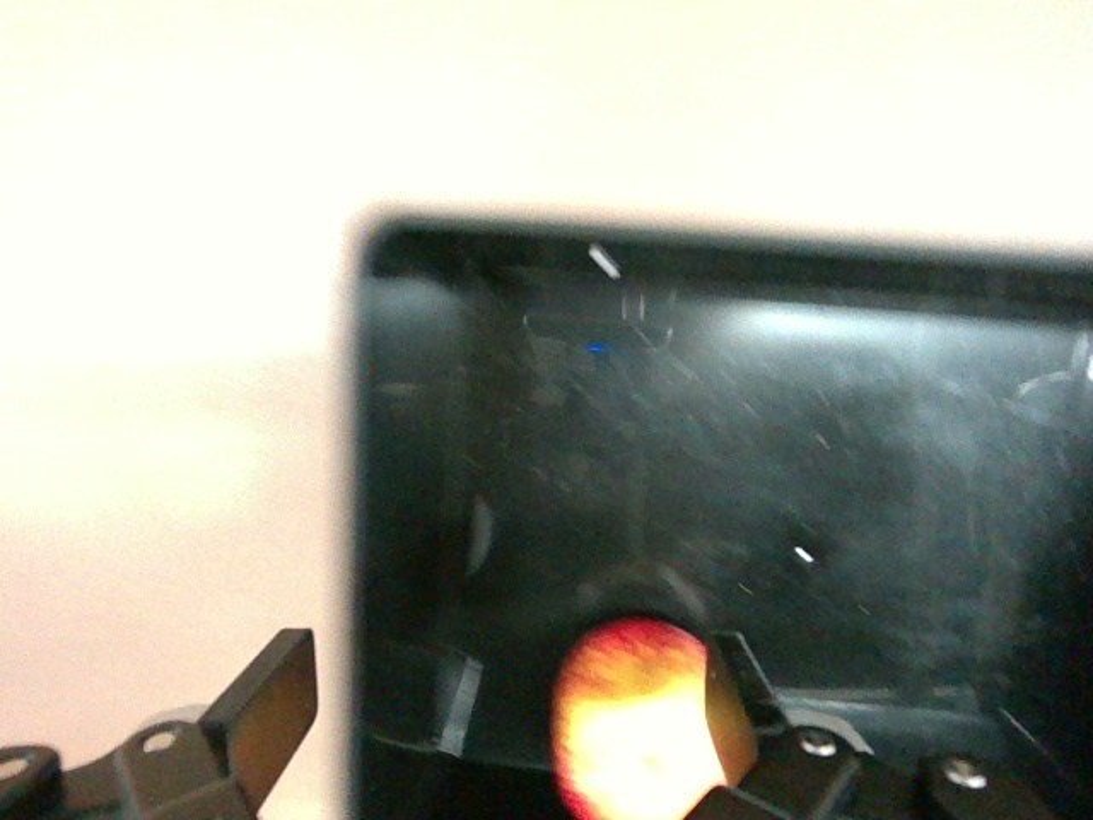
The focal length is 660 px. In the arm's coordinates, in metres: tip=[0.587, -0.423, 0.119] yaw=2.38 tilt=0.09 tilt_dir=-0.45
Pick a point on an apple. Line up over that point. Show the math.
Apple: pixel (646, 718)
Going straight down, the gripper lands at: (551, 531)
Offset right in the picture ≈ 0.038 m
Offset up in the picture ≈ -0.050 m
Picture right, in the arm's axes = (cos(yaw), sin(yaw)) = (cos(2.38), sin(2.38)) = (-0.724, 0.690)
Picture up, in the arm's axes = (-sin(yaw), cos(yaw)) = (-0.690, -0.724)
Move = offset right × picture right + offset up × picture up = 0.038 × (-0.724, 0.690) + (-0.050) × (-0.690, -0.724) = (0.007, 0.062) m
New position = tip + move = (0.587, -0.423) + (0.007, 0.062) = (0.594, -0.361) m
Distance to move = √(0.007² + 0.062²) = 0.062 m
Lined up before moving (within 0.02 m)? 0.062 ≥ 0.02, so no
